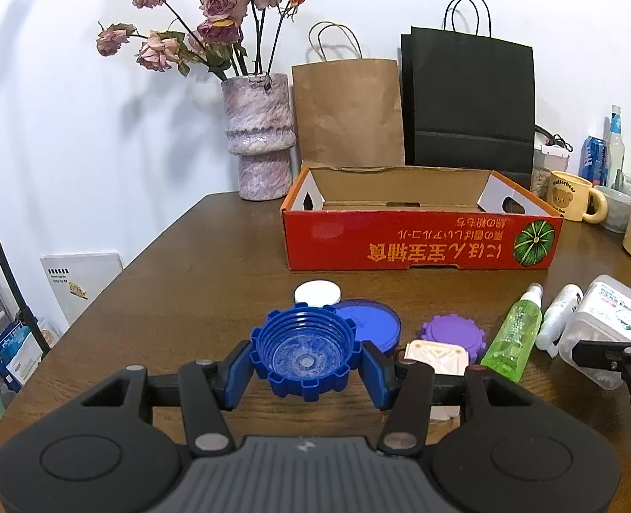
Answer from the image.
black paper bag visible - true
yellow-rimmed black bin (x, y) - yellow-rimmed black bin not found
desk in frame - true
pixel (x=280, y=53) to the purple cap @ (x=454, y=333) dist - 0.618 meters
the white cap @ (x=318, y=292) distance from lens - 0.287 meters
depth order pixel (x=466, y=97) vs pixel (x=354, y=233) - farther - pixel (x=466, y=97)
pixel of the red cardboard box - (x=417, y=244)
distance camera to pixel (x=385, y=295) - 0.307 meters
